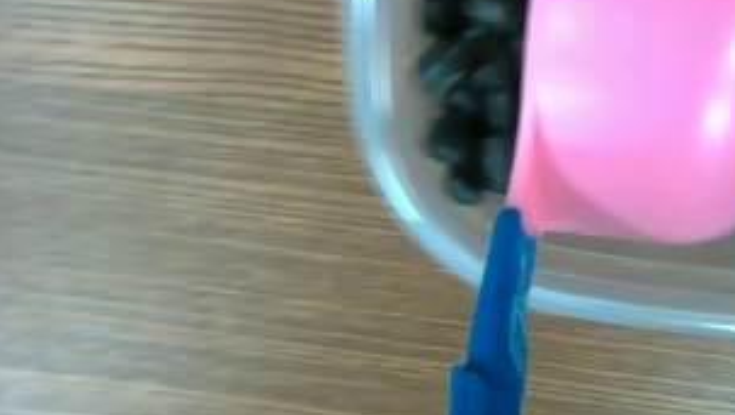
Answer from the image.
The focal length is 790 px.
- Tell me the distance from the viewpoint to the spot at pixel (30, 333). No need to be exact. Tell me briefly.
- Its depth is about 9 inches.
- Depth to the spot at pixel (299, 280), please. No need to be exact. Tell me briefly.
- That's 9 inches.
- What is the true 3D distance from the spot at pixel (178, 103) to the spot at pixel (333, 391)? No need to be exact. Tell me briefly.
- Approximately 4 inches.
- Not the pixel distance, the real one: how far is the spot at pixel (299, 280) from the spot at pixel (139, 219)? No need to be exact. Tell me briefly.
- roughly 2 inches
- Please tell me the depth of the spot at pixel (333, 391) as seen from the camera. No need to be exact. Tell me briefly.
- Close to 9 inches.
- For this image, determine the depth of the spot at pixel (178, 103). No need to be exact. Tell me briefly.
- That's 8 inches.
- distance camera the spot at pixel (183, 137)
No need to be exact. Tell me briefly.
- The spot at pixel (183, 137) sits about 8 inches away.
